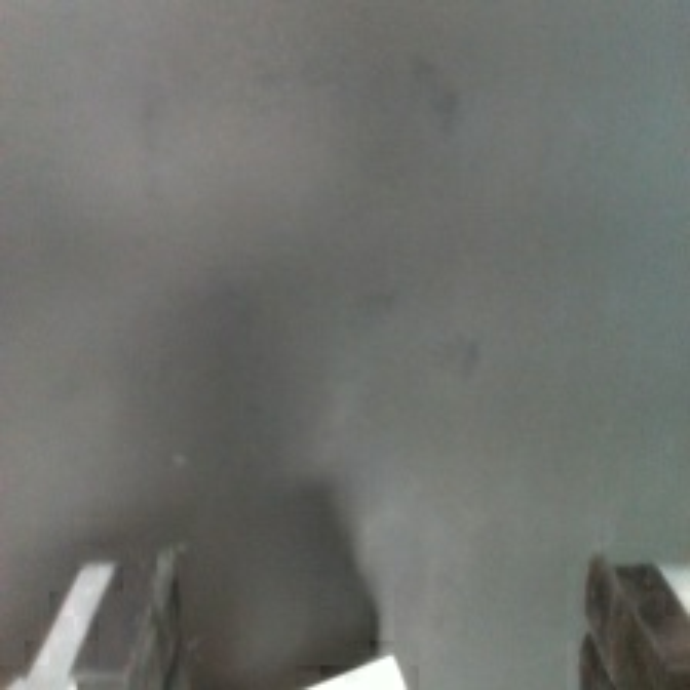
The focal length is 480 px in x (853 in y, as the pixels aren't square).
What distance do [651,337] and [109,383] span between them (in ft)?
0.513

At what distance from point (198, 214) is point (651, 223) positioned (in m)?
0.131

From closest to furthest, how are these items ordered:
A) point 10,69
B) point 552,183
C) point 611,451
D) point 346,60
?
1. point 10,69
2. point 346,60
3. point 552,183
4. point 611,451

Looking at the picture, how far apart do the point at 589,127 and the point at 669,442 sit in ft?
0.253

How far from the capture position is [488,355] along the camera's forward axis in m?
0.135

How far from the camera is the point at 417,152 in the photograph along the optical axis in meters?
0.117

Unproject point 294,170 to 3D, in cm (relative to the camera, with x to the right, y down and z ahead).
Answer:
(-1.2, -2.1, 10.8)

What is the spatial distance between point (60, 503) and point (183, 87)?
2.16 inches

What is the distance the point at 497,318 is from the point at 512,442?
0.023 metres

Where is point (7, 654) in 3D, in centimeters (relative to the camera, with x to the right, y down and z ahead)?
(-7.3, 3.8, 10.3)

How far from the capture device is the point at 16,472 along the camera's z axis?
0.321 ft

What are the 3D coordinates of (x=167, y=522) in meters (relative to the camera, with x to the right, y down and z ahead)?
(-0.041, 0.023, 0.111)

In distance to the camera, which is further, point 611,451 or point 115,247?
point 611,451

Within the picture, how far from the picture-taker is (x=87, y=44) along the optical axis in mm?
90

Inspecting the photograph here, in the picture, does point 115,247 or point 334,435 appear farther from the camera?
point 334,435

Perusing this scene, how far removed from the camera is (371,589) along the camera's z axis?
134mm

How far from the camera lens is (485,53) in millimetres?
119

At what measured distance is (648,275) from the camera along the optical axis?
15.1 centimetres

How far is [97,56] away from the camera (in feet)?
0.299

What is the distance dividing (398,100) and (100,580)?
82 millimetres

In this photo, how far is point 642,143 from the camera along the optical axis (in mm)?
141

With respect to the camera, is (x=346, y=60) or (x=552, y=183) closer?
(x=346, y=60)

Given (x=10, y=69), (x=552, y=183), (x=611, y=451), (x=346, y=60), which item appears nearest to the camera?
(x=10, y=69)
